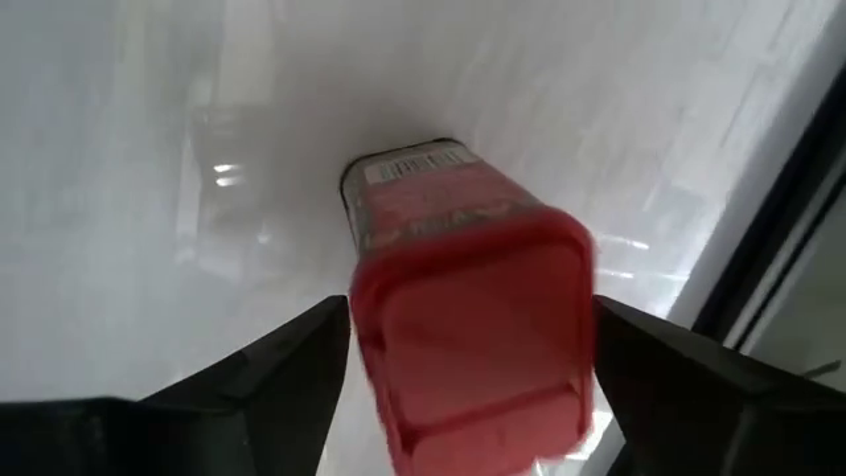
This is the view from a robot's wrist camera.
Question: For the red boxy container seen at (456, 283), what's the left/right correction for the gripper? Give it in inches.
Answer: left: 0.2

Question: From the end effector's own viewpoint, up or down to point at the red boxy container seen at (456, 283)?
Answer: up

